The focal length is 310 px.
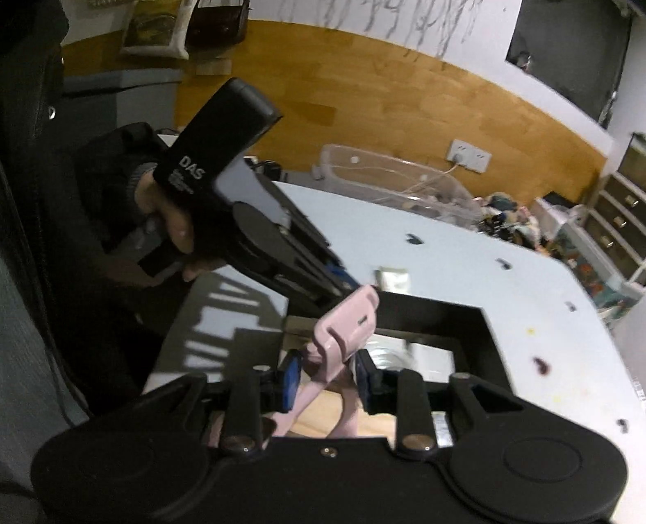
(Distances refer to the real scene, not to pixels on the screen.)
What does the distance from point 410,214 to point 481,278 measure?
178 mm

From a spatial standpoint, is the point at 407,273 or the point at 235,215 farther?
the point at 407,273

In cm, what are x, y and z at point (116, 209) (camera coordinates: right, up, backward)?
(-15.1, 4.1, -18.5)

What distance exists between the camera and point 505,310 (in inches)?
14.91

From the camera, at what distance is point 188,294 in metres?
0.291

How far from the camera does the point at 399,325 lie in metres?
0.270

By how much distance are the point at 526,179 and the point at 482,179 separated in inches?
8.39

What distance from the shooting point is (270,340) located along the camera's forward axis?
10.66 inches

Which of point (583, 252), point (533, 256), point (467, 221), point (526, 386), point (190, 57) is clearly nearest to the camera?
point (526, 386)

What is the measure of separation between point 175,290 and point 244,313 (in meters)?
0.079

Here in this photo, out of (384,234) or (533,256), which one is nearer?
(384,234)

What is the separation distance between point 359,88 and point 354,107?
2.95 inches

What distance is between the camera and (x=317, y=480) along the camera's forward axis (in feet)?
0.144

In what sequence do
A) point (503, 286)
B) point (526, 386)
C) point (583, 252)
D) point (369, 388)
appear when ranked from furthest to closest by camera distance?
1. point (583, 252)
2. point (503, 286)
3. point (526, 386)
4. point (369, 388)

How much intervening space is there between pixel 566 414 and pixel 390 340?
0.259 m

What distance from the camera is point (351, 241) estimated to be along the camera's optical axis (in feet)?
1.395

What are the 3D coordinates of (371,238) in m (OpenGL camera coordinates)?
(0.071, 0.034, -0.442)

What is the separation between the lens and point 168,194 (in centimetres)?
16.8

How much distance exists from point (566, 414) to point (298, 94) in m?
1.105

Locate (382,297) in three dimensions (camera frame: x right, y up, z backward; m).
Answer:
(0.049, -0.029, -0.249)

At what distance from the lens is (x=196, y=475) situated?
0.136ft

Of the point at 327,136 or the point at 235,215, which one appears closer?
the point at 235,215

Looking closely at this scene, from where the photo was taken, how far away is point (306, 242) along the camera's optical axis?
9.31 inches
